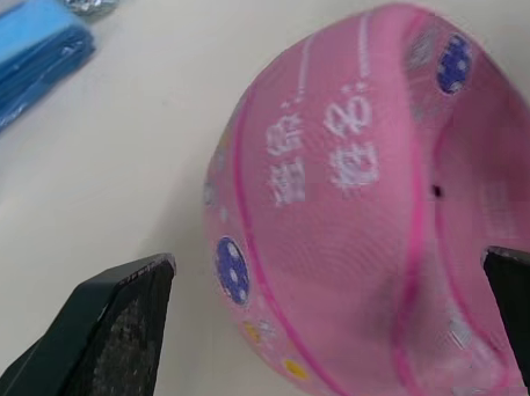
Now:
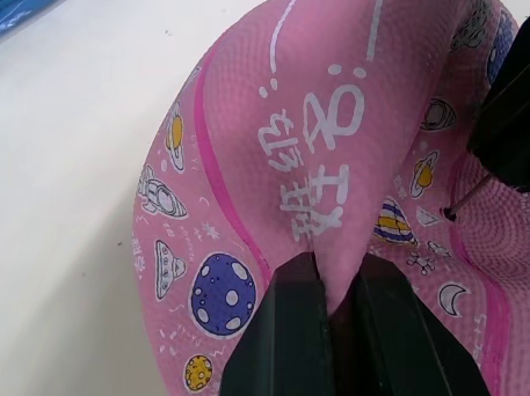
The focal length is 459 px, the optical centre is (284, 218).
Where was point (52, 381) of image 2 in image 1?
out of view
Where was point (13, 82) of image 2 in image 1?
[27, 166]
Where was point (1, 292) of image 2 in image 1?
hidden
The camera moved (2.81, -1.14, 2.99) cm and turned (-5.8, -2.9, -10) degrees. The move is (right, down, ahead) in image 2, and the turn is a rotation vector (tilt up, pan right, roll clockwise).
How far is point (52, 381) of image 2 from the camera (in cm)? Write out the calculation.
Match in image 1: out of view, so can't triangulate
Estimated depth ≈ 23.6 cm
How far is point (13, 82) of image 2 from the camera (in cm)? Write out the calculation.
Match in image 1: (27, 166)
Lens distortion: small
Without the rotation = (27, 166) rotated by (5.8, 2.9, 10) degrees = (68, 78)
Disparity in x = 68 - 13 = 55 px
Pixels from centre = 68 - 284 = -216 px
Depth = (focal length * move right - pixels from centre * move ahead) / disparity = (459 * 2.81 - (-216) * 2.99) / 55 = (1289.79 - (-645.84)) / 55 = 1935.63 / 55 = 35.2 cm
